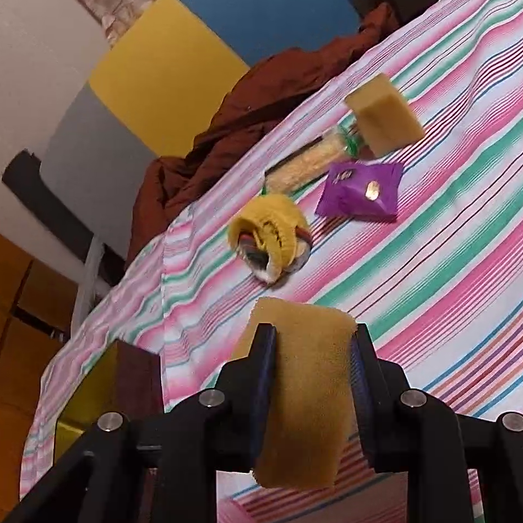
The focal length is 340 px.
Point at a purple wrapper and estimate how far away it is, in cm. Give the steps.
Pixel: (359, 190)
Edges: (324, 188), (397, 192)
Apparent span = sqrt((397 - 324)^2 + (192 - 188)^2) = 73 px
Real span ≈ 5.8 cm
Depth = focal length * real span / apparent span = 340 * 5.8 / 73 = 27.0 cm
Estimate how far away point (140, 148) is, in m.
0.889
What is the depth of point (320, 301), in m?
0.246
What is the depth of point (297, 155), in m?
0.344
